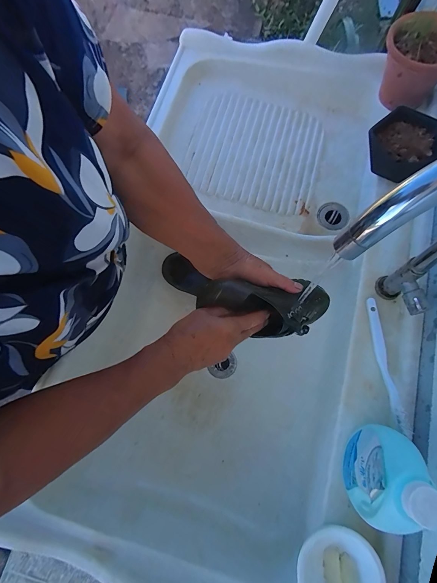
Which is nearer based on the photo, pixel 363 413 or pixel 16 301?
pixel 16 301

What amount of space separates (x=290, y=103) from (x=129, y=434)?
82.9 cm

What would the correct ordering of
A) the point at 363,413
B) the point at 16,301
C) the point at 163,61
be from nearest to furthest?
the point at 16,301
the point at 363,413
the point at 163,61

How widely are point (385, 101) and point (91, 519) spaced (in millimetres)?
911

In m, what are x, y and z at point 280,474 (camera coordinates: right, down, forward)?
(0.123, 0.357, 0.523)

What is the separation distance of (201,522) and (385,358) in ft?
1.348

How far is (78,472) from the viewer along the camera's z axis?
51.1 cm

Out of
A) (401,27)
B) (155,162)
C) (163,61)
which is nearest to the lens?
(155,162)

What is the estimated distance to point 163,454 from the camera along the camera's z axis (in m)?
0.575

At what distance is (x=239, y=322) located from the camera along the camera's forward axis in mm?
366

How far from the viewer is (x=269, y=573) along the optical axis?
0.384 meters

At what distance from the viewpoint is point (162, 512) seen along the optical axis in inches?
18.64

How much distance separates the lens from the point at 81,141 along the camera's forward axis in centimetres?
23.5

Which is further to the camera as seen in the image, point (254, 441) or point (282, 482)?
point (254, 441)

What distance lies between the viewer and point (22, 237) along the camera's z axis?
0.677 feet

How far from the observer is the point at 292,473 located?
51.8 centimetres

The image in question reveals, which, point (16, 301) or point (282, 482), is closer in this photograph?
point (16, 301)

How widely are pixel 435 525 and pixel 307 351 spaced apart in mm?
439

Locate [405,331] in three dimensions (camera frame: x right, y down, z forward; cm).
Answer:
(29.8, 6.5, 41.9)

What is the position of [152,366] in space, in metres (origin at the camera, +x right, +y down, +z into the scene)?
(-0.068, 0.082, 0.306)

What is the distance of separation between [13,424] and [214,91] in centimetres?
73.5

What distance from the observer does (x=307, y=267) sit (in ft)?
1.983

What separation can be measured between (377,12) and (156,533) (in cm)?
289.1
